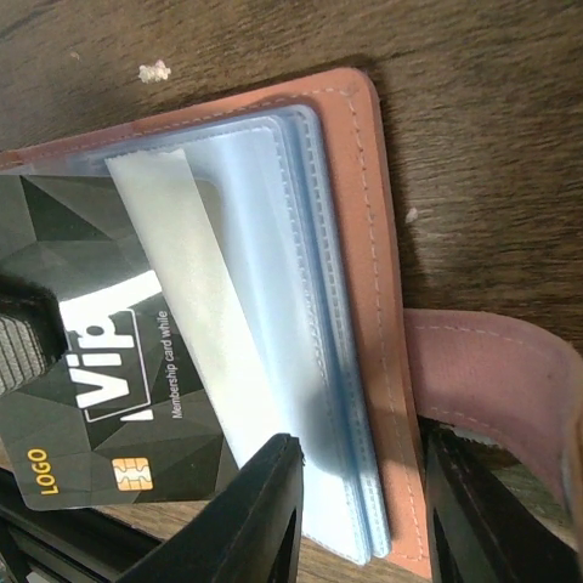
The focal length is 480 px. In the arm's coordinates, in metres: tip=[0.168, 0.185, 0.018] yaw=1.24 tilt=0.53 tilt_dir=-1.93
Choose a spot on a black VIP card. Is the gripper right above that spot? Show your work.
Black VIP card: at (118, 425)
Where the gripper would land: (364, 462)
Offset right in the picture ≈ -0.055 m
Offset up in the picture ≈ -0.001 m
Picture right, in the arm's axes = (cos(yaw), sin(yaw)) = (cos(1.24), sin(1.24)) = (0.325, 0.946)
Picture up, in the arm's axes = (-sin(yaw), cos(yaw)) = (-0.946, 0.325)
Move = offset right × picture right + offset up × picture up = -0.055 × (0.325, 0.946) + (-0.001) × (-0.946, 0.325) = (-0.017, -0.052) m
Goal = tip + move = (0.168, 0.185) + (-0.017, -0.052) = (0.151, 0.133) m
Length of the move = √((-0.017)² + (-0.052)²) = 0.055 m
Lined up (within 0.02 m)? 0.055 ≥ 0.02, so no
